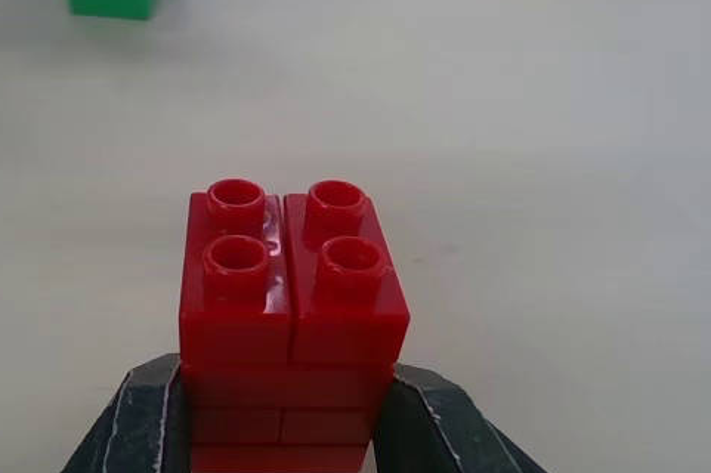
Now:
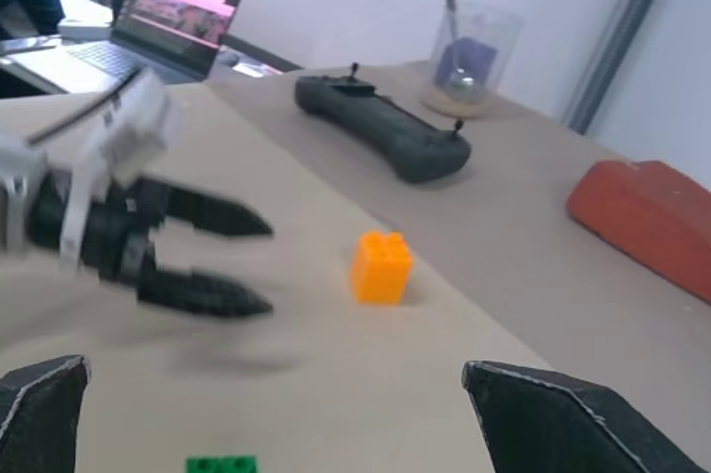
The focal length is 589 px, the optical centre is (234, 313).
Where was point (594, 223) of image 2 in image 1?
out of view
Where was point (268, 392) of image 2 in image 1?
[324, 4]
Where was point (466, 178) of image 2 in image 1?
out of view
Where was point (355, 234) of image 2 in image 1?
out of view
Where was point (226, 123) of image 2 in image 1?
out of view
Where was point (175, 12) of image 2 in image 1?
out of view
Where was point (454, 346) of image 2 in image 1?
[632, 9]
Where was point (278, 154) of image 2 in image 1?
out of view
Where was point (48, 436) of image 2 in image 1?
on the gripper
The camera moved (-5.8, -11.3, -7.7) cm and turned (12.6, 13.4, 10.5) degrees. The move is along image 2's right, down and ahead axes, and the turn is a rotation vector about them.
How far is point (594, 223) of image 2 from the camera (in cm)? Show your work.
In image 1: out of view, so can't triangulate
Estimated depth ≈ 51.6 cm
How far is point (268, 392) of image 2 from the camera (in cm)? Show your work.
In image 1: (324, 4)
Lens distortion: small
With the camera's turn undone = (324, 4) rotated by (-12.6, -13.4, -10.5) degrees = (142, 156)
Shift in y = 156 - 392 = -236 px
Pixels from centre = 156 - 313 = -157 px
Depth = (focal length × move down - pixels from centre × move ahead) / shift = (589 × (-11.3) - (-157) × (-7.7)) / (-236) = (-6655.7 - 1208.9) / (-236) = -7864.6 / (-236) = 33.3 cm
